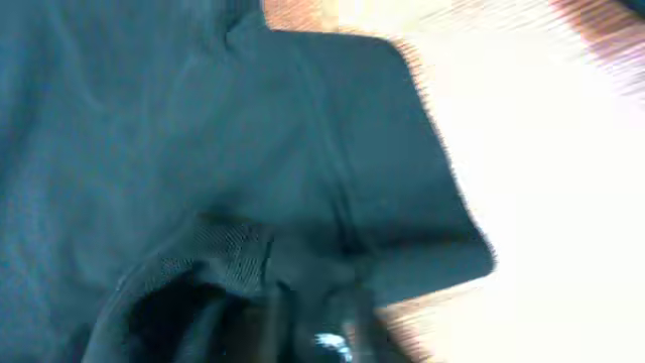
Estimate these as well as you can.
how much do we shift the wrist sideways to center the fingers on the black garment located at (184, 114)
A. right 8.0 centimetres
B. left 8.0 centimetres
B.
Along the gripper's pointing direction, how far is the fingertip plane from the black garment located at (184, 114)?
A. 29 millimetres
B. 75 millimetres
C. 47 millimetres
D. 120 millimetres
D.
